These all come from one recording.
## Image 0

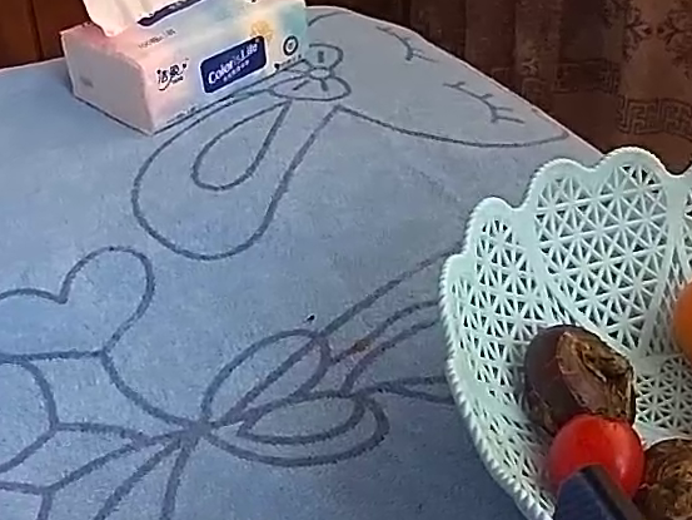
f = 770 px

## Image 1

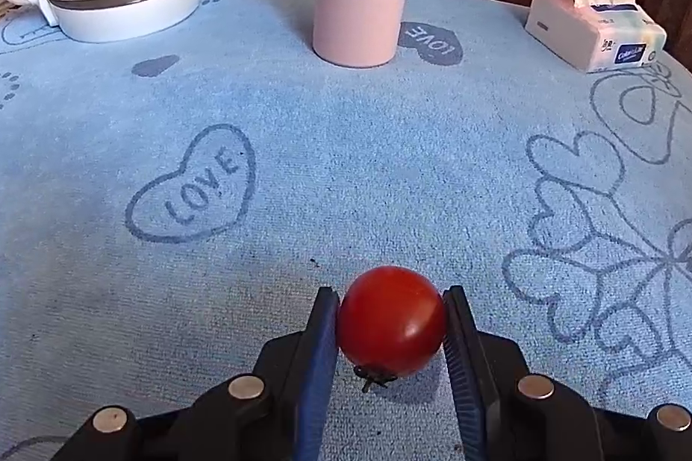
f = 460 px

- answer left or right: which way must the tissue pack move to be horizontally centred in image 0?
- right
